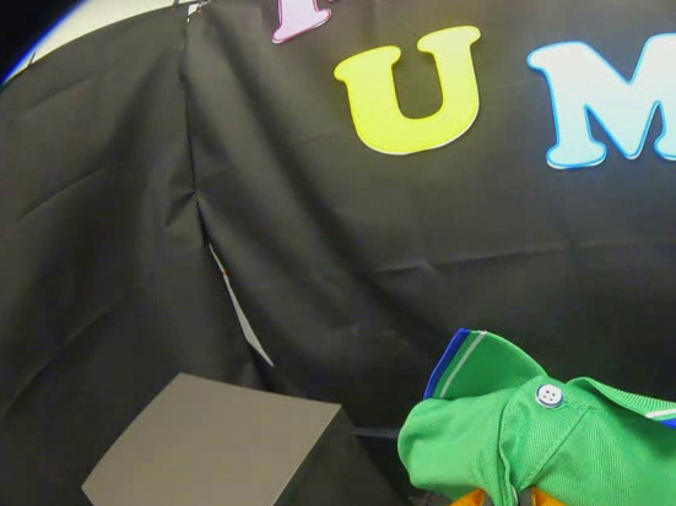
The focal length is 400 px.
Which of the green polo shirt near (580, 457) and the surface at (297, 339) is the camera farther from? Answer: The surface at (297, 339).
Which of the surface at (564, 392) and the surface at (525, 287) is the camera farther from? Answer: The surface at (525, 287).
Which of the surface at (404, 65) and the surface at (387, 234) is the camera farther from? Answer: The surface at (387, 234).
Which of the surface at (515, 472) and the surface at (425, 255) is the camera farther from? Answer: The surface at (425, 255).
